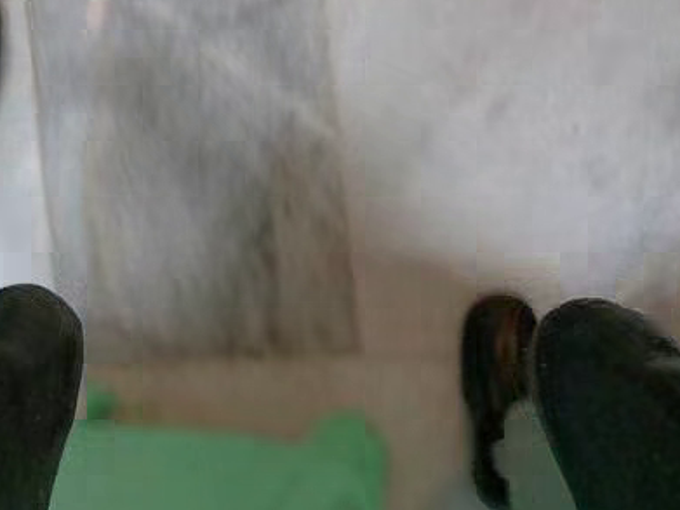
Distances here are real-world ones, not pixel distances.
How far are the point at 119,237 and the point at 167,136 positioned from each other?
0.121 m

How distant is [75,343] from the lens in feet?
0.332

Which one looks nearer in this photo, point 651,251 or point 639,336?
point 639,336

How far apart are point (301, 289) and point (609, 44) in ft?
1.188

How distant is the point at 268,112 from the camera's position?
0.725 metres

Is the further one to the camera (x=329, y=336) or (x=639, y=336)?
(x=329, y=336)

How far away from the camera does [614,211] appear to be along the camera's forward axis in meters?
0.674

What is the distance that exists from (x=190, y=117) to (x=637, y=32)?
0.430 metres

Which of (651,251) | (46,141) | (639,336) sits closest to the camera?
(639,336)

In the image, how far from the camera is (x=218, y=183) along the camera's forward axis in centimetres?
73.2

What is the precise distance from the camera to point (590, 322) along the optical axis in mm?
95

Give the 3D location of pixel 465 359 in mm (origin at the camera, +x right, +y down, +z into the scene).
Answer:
(114, 98, 672)

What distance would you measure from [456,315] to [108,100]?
431 millimetres

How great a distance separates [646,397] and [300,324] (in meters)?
0.643

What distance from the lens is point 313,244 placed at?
71.4 centimetres

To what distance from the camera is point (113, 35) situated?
75.6cm

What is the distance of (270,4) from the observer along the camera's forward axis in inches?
28.62

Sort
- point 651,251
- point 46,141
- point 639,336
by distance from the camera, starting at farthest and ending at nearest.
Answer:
point 46,141
point 651,251
point 639,336

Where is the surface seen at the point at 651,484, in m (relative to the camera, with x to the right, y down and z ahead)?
(0.032, 0.024, 0.077)

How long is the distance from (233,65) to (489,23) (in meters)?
0.252

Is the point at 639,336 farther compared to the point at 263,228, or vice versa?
the point at 263,228

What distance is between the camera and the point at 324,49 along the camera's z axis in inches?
28.26

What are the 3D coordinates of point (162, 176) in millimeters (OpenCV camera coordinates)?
(-189, -82, 742)
